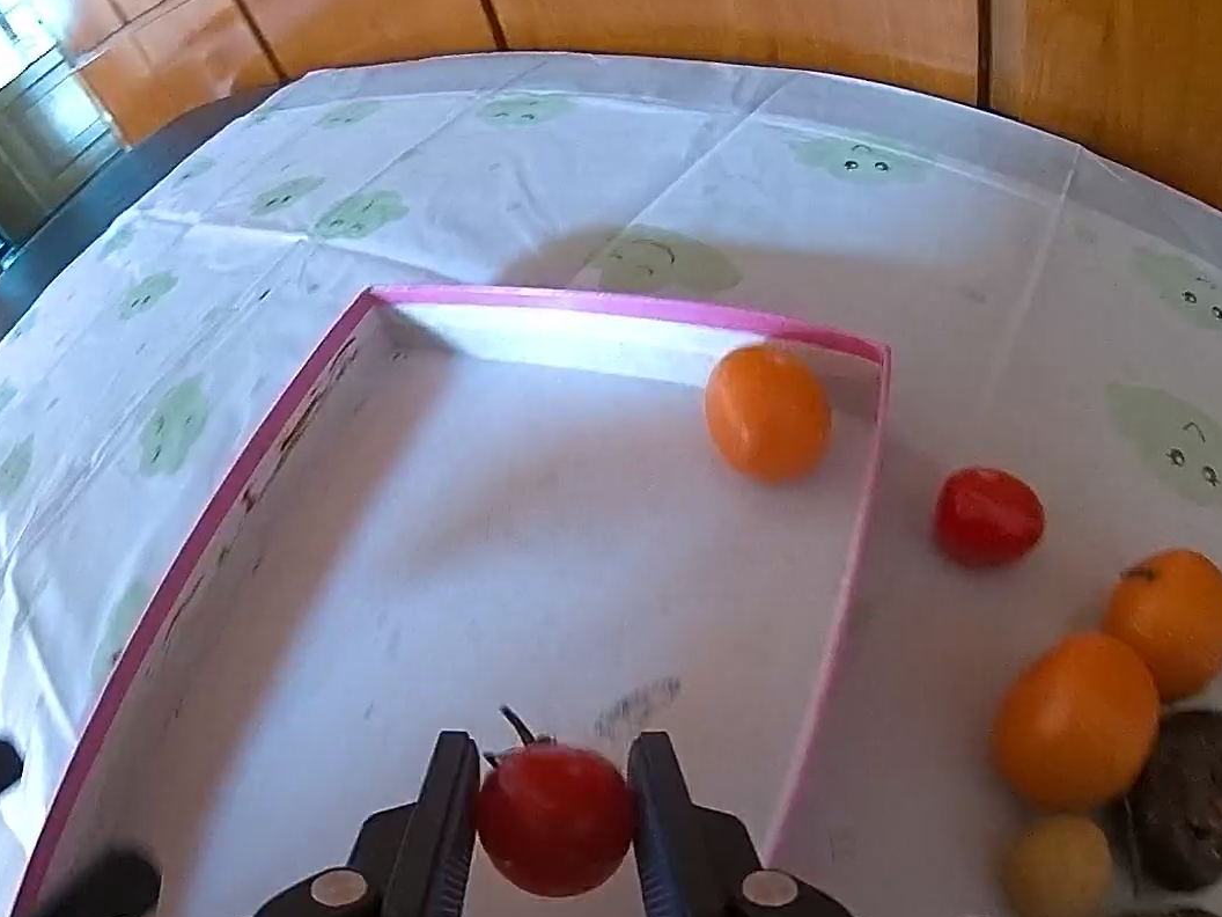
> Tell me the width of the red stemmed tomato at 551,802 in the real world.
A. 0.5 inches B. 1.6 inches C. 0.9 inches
C
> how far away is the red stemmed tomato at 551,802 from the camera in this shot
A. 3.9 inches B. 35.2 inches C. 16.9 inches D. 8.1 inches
A
